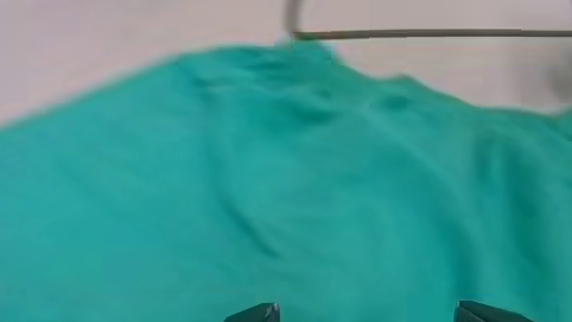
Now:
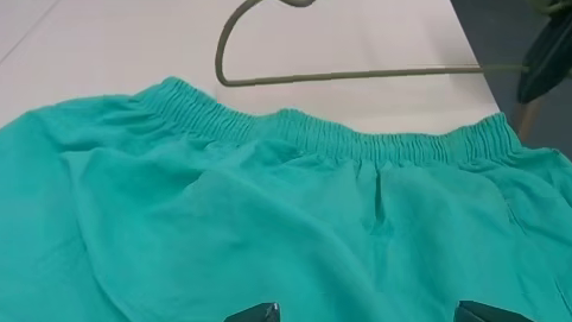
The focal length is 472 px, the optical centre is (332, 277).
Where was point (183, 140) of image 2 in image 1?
[309, 89]
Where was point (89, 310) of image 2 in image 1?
[223, 217]
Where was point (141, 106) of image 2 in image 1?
[274, 56]
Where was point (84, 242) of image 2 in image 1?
[222, 163]
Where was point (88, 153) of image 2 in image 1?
[228, 91]
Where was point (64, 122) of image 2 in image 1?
[208, 64]
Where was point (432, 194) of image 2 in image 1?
[535, 158]
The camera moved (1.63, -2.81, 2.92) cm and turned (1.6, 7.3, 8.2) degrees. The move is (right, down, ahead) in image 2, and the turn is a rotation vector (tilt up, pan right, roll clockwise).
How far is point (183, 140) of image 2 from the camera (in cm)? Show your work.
Match in image 1: (309, 89)
Lens distortion: small
Without the rotation = (309, 89) rotated by (-1.6, -7.3, -8.2) degrees = (223, 110)
Shift in x = 223 - 183 = 40 px
Pixels from centre = 223 - 332 = -109 px
Depth = (focal length · move right - pixels from centre · move ahead) / shift = (472 · 1.63 - (-109) · 2.92) / 40 = (769.36 - (-318.28)) / 40 = 1087.64 / 40 = 27.2 cm
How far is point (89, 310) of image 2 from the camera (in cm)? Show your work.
Match in image 1: (223, 217)
Lens distortion: small
Without the rotation = (223, 217) rotated by (-1.6, -7.3, -8.2) degrees = (151, 249)
Shift in x = 151 - 89 = 62 px
Pixels from centre = 151 - 332 = -181 px
Depth = (focal length · move right - pixels from centre · move ahead) / shift = (472 · 1.63 - (-181) · 2.92) / 62 = (769.36 - (-528.52)) / 62 = 1297.88 / 62 = 20.9 cm
